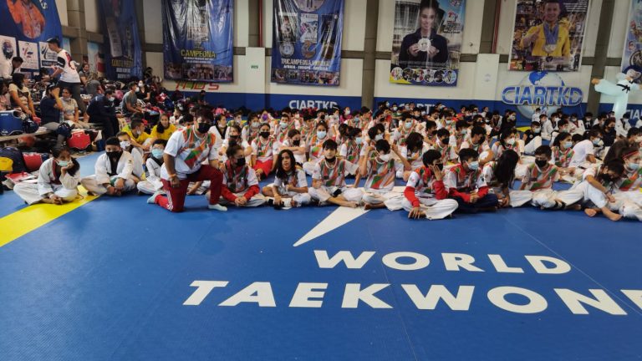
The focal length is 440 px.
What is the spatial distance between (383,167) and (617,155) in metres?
3.25

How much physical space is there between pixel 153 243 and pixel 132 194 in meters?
2.18

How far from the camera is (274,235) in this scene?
182 inches

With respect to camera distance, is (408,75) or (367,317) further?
(408,75)

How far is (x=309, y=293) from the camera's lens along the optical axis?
3.33 m

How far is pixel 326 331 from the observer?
2.84 meters

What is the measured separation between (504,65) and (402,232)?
14967mm

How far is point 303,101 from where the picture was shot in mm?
17719

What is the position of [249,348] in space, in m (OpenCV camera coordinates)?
(-0.43, 1.01, 2.63)

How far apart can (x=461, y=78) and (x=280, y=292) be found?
53.0ft

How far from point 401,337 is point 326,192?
10.4 feet

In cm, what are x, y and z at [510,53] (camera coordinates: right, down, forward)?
(736, -492, 1708)

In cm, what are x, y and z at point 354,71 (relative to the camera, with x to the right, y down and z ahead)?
(135, -436, 1755)

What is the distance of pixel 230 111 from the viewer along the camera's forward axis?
17234 millimetres

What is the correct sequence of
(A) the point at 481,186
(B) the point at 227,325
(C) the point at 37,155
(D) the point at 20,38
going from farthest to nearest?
1. (D) the point at 20,38
2. (C) the point at 37,155
3. (A) the point at 481,186
4. (B) the point at 227,325

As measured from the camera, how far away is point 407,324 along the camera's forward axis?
2941 mm

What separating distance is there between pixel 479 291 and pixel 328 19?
15.0 metres

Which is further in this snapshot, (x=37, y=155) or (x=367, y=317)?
(x=37, y=155)

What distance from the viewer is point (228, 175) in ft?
19.3

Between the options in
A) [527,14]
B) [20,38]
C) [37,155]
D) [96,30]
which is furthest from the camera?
[527,14]

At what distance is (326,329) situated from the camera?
113 inches

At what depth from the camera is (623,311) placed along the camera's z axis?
3.17 m

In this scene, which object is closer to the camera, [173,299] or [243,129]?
[173,299]
